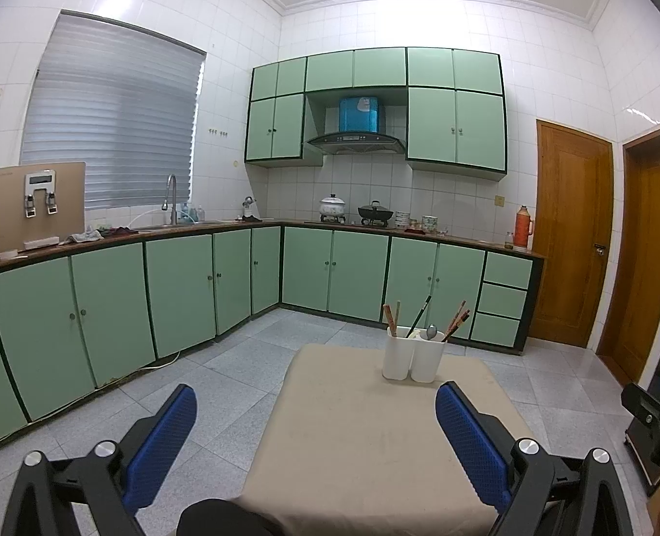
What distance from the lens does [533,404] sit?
1287 millimetres

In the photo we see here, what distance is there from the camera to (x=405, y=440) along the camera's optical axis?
0.485 metres

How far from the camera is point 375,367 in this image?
0.760m

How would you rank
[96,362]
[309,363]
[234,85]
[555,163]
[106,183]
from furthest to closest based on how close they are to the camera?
[234,85]
[555,163]
[106,183]
[96,362]
[309,363]

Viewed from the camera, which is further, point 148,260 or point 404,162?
point 404,162

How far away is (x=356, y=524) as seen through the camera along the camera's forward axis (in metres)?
0.309

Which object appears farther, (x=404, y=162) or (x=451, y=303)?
(x=404, y=162)

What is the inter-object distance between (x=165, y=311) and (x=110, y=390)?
55.1 centimetres

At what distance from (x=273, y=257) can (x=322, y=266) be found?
1.371ft

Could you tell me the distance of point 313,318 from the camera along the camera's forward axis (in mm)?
2449

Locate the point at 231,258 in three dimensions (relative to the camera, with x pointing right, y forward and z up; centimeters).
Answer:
(-66.2, 194.2, 7.0)

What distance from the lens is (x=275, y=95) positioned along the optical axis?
2.437 metres

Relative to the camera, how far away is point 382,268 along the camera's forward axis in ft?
7.340

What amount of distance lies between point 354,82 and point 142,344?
2437mm

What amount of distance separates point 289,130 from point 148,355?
6.944ft

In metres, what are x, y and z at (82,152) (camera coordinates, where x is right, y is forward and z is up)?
(-1.479, 1.246, 0.765)

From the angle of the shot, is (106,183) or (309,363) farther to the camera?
(106,183)

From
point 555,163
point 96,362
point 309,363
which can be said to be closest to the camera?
point 309,363

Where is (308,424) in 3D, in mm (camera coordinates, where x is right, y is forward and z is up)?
(-40, 519, -302)

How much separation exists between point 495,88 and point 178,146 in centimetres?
246.4

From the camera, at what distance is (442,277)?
2.060 m

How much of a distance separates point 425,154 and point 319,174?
45.71 inches

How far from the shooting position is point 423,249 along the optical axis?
2.087 m
